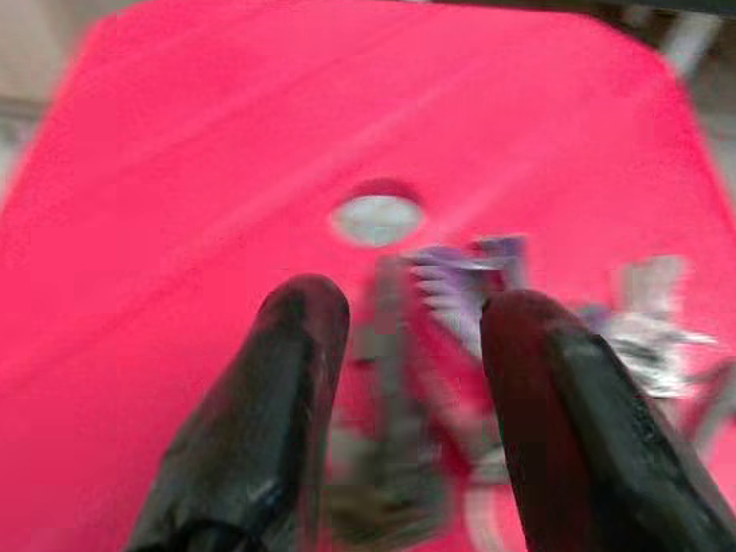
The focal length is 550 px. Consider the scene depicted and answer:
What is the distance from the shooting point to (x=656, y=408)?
0.062m

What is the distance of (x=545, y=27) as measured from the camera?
0.232 m

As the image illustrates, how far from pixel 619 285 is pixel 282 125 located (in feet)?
0.410

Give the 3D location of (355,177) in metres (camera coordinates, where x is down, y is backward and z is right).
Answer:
(-0.033, -0.183, -0.004)

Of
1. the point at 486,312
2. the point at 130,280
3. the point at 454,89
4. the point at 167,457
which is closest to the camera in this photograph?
the point at 167,457

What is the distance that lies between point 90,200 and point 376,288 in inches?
3.81

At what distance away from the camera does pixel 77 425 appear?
0.133m

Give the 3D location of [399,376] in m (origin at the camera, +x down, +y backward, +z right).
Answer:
(0.025, -0.137, 0.008)

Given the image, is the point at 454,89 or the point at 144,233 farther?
the point at 454,89

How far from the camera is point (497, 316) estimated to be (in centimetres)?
9.7

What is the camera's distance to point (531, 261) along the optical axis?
16.5 cm

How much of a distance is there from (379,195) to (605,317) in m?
0.081

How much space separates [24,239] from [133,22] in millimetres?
113

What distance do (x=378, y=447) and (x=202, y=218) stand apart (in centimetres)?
9.1

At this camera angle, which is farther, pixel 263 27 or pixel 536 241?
pixel 263 27

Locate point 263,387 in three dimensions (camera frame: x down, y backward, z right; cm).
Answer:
(1.3, -6.2, -1.2)

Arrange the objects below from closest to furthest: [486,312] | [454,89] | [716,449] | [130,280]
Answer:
[486,312] < [716,449] < [130,280] < [454,89]

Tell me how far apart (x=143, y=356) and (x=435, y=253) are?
8.7 centimetres

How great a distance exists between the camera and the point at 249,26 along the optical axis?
0.744 ft

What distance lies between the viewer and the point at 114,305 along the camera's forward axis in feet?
0.500

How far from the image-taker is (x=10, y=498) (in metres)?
0.123

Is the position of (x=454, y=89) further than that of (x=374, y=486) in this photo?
Yes

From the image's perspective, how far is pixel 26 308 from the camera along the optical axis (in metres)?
0.152
